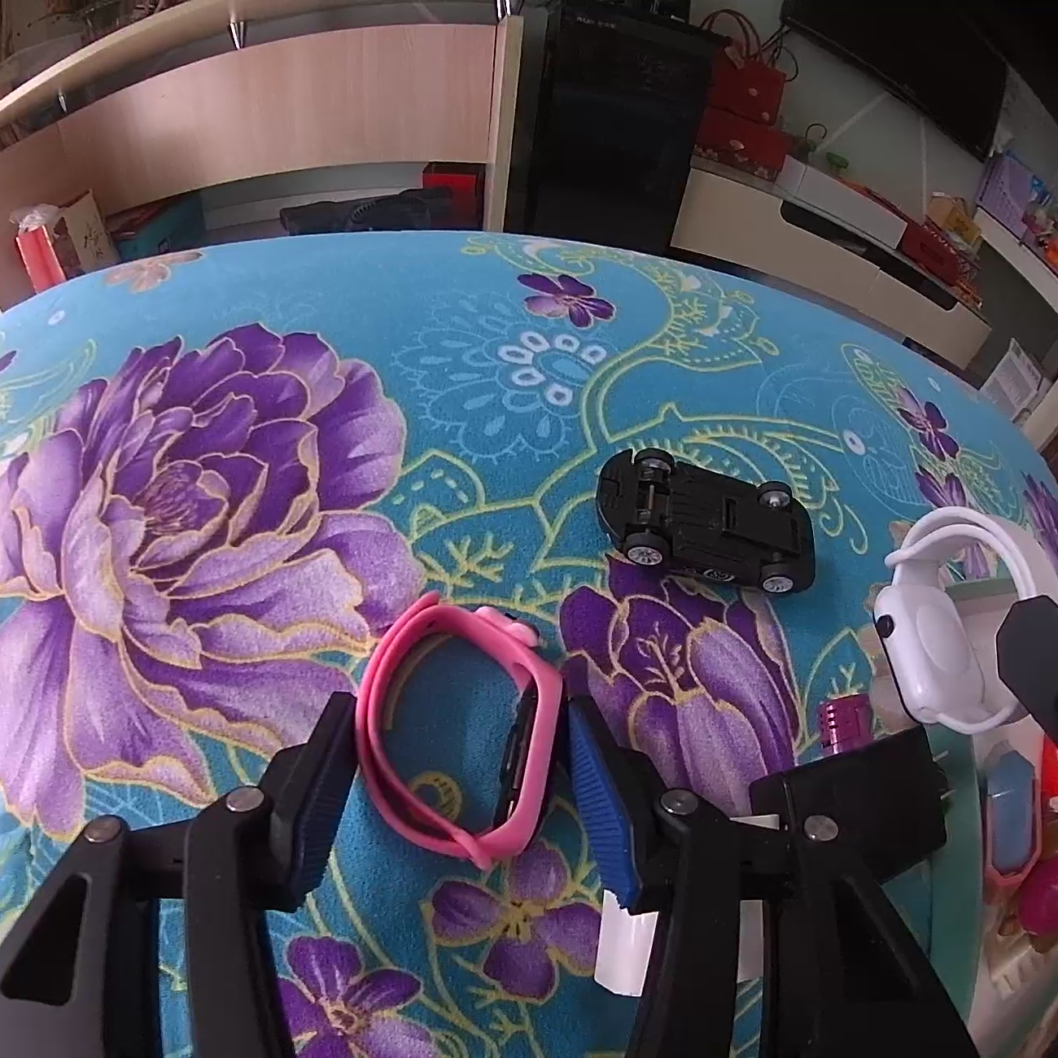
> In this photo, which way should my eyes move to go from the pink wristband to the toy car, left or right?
right
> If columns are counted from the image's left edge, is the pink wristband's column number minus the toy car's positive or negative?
negative
